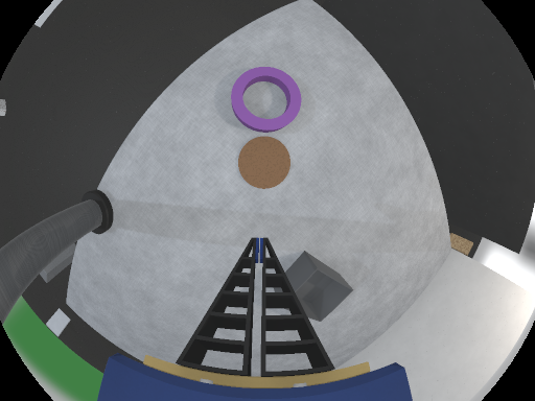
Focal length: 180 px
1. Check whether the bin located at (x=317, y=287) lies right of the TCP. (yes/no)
Yes
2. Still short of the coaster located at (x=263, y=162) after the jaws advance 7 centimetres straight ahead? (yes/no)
Yes
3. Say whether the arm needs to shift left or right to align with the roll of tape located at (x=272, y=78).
Right
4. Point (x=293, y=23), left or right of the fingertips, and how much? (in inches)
Right by 2.3 inches
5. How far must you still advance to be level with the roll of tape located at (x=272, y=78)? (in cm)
About 21.7 centimetres
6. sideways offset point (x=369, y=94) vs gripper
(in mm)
Right by 223 millimetres
